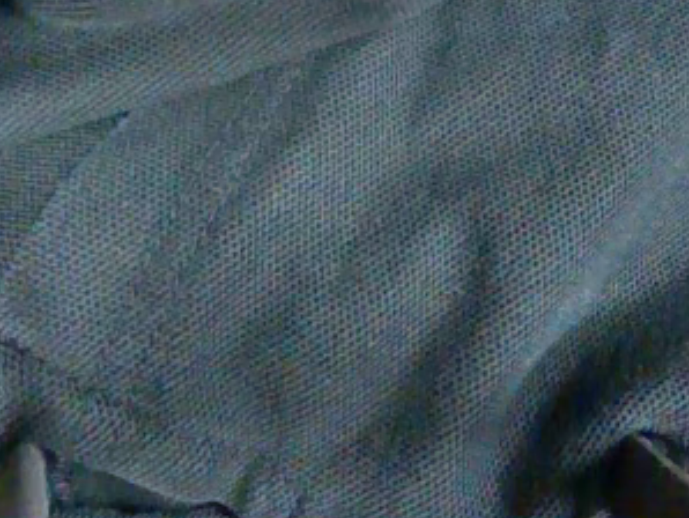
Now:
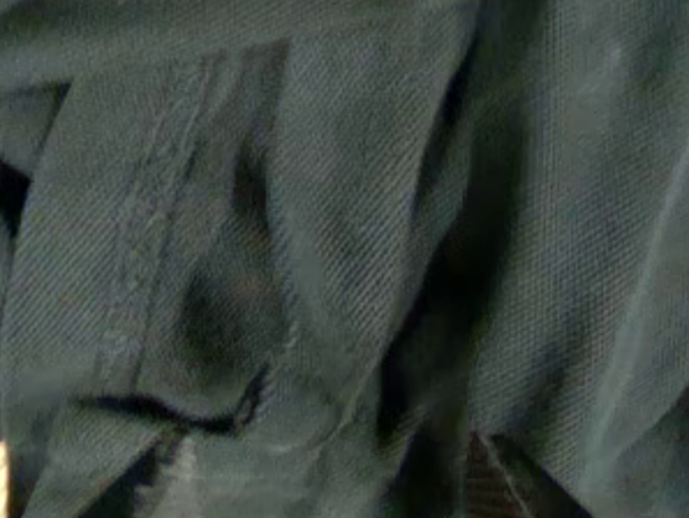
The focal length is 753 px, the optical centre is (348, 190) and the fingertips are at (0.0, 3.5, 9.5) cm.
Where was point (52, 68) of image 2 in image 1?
[5, 136]
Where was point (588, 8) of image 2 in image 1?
out of view
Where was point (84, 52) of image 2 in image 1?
[37, 109]
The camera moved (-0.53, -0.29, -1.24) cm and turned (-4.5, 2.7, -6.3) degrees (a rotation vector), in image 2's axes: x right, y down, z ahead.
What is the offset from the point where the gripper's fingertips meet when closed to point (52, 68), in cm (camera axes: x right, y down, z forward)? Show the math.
Match in image 1: (5, 136)
Lens distortion: small
Corrected for the turn = (5, 136) rotated by (4.5, -2.7, 6.3) degrees = (-31, 33)
Disparity in x = -31 - 52 = -83 px
Pixels from centre = -31 - 348 = -379 px
Depth = (focal length × move right - pixels from centre × move ahead) / disparity = (753 × (-0.53) - (-379) × (-1.24)) / (-83) = (-399.09 - 469.96) / (-83) = -869.05 / (-83) = 10.5 cm
Right of the camera = (x - centre x) × depth / focal length = (52 - 348) × 10.5 / 753 = -4.1 cm
Down from the camera = (y - centre y) × depth / focal length = (68 - 190) × 10.5 / 753 = -1.7 cm
From the fingertips = (right, down, depth) - fingertips = (-4.1, -1.7, 10.5) - (0.0, 3.5, 9.5) = (-4.1, -5.2, 1.0) cm
Between the fingers? no
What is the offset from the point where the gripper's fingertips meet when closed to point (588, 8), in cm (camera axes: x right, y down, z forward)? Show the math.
Match in image 1: out of view, so can't triangulate
Depth by eye ≈ 11.1 cm
Right of the camera = (x - centre x) × depth / focal length = (588 - 348) × 11.1 / 753 = 3.5 cm
Down from the camera = (y - centre y) × depth / focal length = (8 - 190) × 11.1 / 753 = -2.7 cm
From the fingertips = (right, down, depth) - fingertips = (3.5, -2.7, 11.1) - (0.0, 3.5, 9.5) = (3.5, -6.2, 1.6) cm
Between the fingers? no
